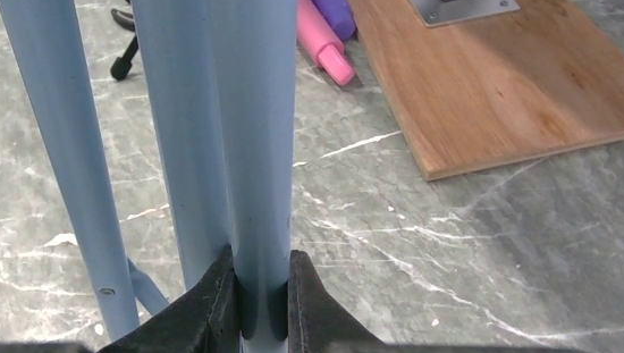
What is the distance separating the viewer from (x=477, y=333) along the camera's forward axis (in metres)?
0.320

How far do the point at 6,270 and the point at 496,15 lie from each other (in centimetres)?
49.8

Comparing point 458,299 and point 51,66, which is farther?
point 458,299

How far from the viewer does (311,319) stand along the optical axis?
0.292 feet

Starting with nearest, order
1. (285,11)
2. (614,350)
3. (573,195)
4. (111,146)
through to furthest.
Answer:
(285,11) → (614,350) → (573,195) → (111,146)

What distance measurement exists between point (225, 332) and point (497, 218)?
324 millimetres

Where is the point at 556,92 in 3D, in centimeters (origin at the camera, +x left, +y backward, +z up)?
(-21.1, -44.0, 7.2)

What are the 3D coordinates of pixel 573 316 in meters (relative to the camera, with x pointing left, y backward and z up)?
(-0.171, -0.326, -0.092)

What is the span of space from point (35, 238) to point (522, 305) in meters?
0.360

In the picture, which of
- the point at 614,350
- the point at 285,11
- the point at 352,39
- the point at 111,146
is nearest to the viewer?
the point at 285,11

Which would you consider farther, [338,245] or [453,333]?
[338,245]

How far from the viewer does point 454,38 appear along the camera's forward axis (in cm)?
48.8

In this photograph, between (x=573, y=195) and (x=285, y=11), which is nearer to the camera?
(x=285, y=11)

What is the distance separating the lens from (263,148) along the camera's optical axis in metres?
0.090

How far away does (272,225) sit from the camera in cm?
10.3

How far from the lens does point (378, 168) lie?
40.6 centimetres

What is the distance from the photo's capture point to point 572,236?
0.364 m

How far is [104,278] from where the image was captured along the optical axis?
139 millimetres

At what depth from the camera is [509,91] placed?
0.441 metres

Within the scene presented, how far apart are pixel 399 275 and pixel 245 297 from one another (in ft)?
0.812

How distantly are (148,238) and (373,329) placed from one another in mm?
180

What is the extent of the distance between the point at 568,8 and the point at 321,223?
35.2 cm

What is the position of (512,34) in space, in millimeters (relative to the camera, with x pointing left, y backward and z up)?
(-192, -490, 136)
